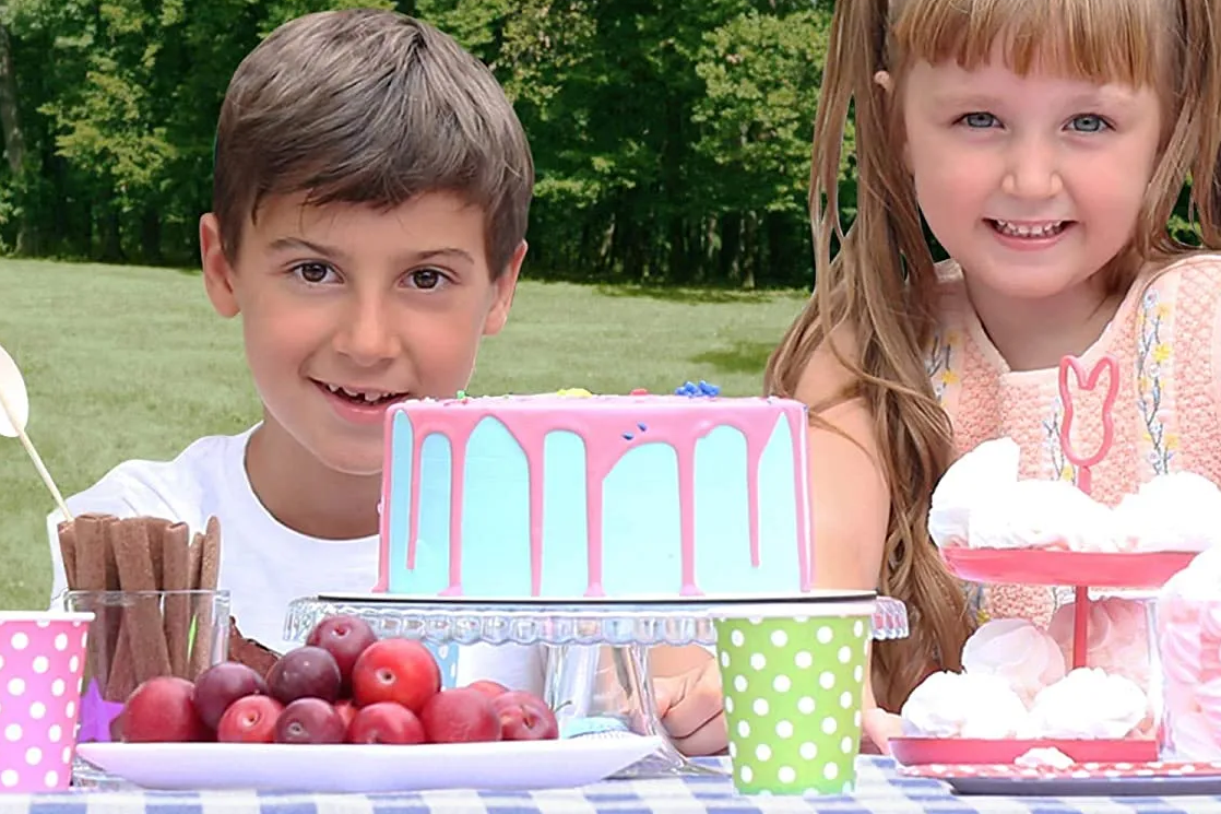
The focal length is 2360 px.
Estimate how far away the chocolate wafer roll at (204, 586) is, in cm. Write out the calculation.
Endpoints: (218, 521), (210, 667)
Physical span: about 12.1 cm
Span in the image = sqrt((218 - 210)^2 + (667 - 521)^2) = 146 px
Depth = focal length * physical span / span in the image = 2360 * 12.1 / 146 = 195.6 cm
